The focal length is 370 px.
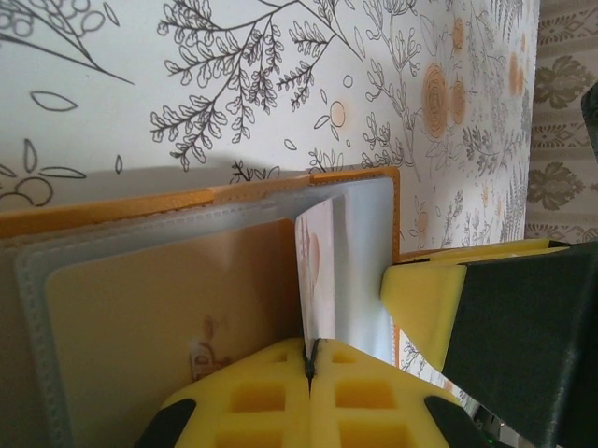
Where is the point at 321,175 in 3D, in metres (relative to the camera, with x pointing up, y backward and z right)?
(0.016, -0.121, 0.007)

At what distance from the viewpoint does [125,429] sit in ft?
0.22

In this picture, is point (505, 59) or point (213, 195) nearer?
point (213, 195)

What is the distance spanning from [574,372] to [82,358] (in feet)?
0.40

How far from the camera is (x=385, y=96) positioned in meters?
0.15

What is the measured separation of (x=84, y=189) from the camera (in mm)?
66

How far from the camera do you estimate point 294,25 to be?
4.18 inches

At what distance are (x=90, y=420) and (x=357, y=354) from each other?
5.2cm

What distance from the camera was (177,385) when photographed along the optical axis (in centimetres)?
7.5

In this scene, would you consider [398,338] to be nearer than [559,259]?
No

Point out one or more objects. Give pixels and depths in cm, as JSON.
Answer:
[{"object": "white credit card", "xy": [316, 271], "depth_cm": 9.5}]

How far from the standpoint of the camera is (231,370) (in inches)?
2.87

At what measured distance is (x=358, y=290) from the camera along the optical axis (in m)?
0.13

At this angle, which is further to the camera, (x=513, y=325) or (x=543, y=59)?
(x=543, y=59)

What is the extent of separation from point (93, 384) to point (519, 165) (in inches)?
18.03

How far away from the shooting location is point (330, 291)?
4.25 inches

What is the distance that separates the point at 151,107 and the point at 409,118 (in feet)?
0.43

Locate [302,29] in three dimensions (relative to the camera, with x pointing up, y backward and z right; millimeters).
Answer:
(59, -109, 0)
